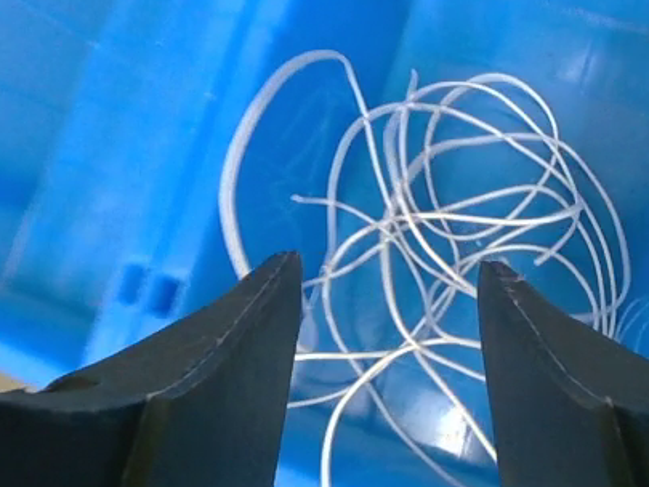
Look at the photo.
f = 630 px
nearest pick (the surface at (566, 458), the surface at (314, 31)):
surface at (566, 458)
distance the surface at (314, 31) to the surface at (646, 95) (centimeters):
14.5
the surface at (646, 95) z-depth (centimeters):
24.5
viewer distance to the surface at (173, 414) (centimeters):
7.0
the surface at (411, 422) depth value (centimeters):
26.6
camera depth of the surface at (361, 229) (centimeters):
27.1
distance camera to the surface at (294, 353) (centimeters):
14.4
